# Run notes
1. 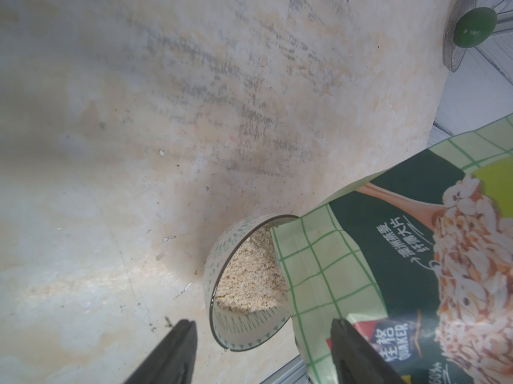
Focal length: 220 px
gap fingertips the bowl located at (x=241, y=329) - 116 mm.
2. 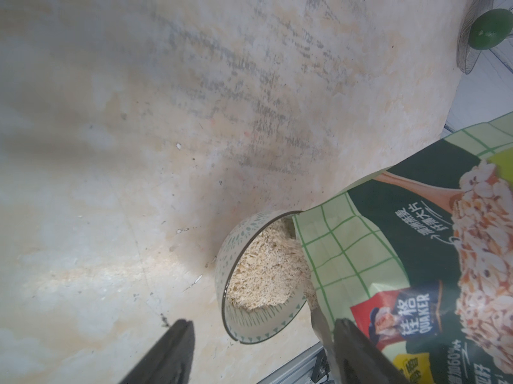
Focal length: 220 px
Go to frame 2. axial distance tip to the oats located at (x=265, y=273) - 85 mm.
